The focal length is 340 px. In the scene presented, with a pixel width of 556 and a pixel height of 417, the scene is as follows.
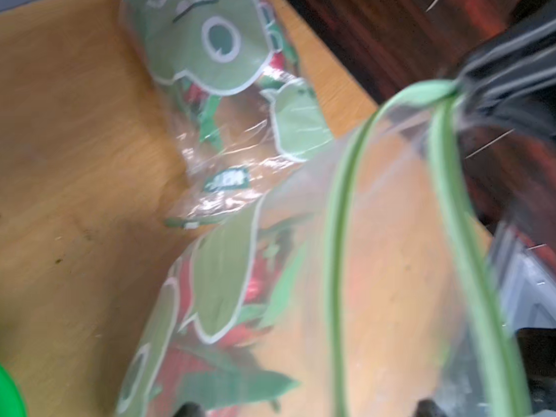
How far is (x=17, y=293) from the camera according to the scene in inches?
12.87

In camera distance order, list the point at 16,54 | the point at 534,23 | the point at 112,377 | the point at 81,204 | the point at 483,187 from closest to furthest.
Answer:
1. the point at 534,23
2. the point at 112,377
3. the point at 81,204
4. the point at 16,54
5. the point at 483,187

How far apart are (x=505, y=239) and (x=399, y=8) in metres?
0.445

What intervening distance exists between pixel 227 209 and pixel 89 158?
159 millimetres

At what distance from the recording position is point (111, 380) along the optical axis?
328 mm

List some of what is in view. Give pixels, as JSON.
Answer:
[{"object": "dragon fruit", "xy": [241, 380]}]

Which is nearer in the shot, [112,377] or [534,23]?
[534,23]

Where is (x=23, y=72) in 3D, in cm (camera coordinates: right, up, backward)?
(-27.7, 13.9, -40.2)

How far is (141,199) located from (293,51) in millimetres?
258

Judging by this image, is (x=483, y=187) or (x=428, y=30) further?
(x=483, y=187)

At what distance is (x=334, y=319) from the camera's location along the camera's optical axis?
0.073 m

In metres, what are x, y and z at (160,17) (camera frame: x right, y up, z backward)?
(-0.124, 0.191, -0.383)

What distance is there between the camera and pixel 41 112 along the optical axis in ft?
1.290

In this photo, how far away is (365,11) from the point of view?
597 millimetres

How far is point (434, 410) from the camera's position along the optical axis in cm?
8.3

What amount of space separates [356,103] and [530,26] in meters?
0.501

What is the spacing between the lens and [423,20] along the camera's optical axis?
54.6 centimetres

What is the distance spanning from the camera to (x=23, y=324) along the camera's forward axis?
0.320 m
